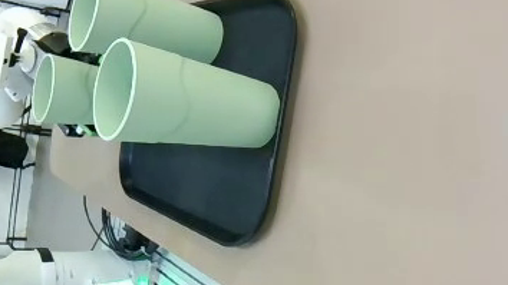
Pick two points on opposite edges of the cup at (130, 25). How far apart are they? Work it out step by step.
Physical size ~ 17.2 cm
Endpoints: (71, 6), (216, 54)
Apparent size = sqrt((216 - 71)**2 + (54 - 6)**2) = 153 px
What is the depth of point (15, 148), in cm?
388.4
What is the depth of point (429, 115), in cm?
34.4
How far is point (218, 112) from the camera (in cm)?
44.6
